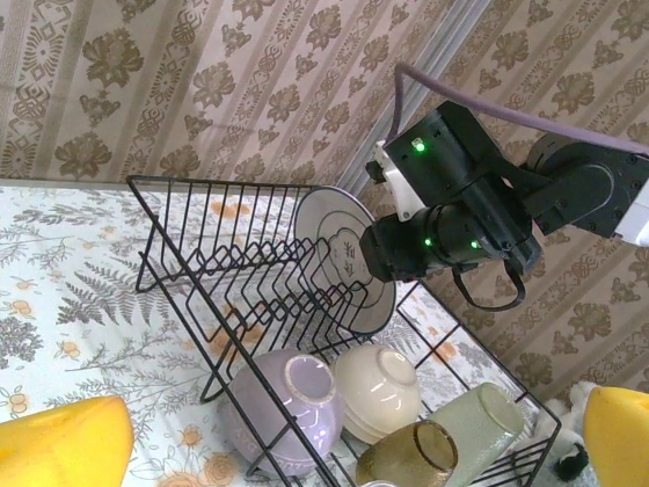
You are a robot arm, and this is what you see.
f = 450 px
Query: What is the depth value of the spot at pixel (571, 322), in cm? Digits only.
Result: 76.2
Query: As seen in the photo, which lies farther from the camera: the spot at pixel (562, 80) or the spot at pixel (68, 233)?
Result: spot at pixel (562, 80)
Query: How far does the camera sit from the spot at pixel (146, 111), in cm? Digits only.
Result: 60.8
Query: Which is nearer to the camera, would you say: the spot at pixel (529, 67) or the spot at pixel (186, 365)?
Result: spot at pixel (186, 365)
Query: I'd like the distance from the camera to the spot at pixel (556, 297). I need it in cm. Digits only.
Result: 77.7
